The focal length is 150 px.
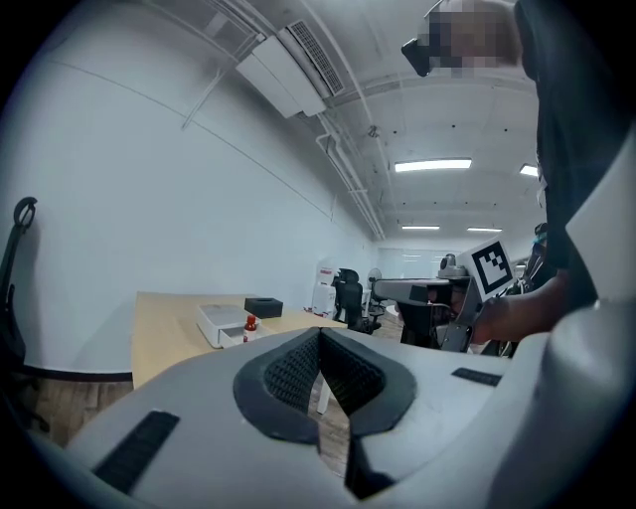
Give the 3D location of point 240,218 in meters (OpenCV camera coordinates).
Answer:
(-0.741, -0.333, 1.310)

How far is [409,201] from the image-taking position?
414.9 centimetres

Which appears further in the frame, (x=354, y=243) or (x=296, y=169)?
(x=354, y=243)

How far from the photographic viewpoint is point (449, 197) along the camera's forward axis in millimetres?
3410

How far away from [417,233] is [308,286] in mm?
4730

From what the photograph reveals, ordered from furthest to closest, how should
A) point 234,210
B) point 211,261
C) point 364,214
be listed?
1. point 364,214
2. point 234,210
3. point 211,261

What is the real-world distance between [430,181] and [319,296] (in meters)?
3.818

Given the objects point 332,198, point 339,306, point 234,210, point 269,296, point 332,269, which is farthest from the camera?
point 332,198

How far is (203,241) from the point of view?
102.4 cm

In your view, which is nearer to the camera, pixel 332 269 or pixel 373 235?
pixel 332 269

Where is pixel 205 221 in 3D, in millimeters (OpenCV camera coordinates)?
(-917, -258, 1025)

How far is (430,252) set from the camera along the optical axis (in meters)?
4.552

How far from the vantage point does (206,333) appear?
0.437 meters

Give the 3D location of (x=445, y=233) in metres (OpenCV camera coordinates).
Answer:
(4.479, -0.713, 4.366)

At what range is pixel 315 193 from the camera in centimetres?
235.0

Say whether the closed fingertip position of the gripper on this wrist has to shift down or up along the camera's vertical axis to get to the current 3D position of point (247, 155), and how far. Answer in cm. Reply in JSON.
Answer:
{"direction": "up", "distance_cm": 104.9}

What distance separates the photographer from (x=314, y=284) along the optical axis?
7.919ft

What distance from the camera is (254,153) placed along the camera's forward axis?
1.350 metres

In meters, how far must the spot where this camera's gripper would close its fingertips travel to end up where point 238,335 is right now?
0.548

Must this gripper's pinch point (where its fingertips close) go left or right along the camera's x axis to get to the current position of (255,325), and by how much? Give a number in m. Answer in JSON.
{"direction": "left", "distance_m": 0.238}

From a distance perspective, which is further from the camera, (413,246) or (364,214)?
(413,246)

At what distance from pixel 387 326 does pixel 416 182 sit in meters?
3.620

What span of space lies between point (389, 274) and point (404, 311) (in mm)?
5536

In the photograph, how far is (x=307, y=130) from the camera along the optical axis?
201.6 centimetres

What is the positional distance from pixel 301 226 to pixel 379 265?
13.743 ft

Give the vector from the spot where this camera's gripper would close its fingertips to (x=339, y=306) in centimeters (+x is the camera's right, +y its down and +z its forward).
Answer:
(25.6, 64.7, 177.5)

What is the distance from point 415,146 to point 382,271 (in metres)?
4.128
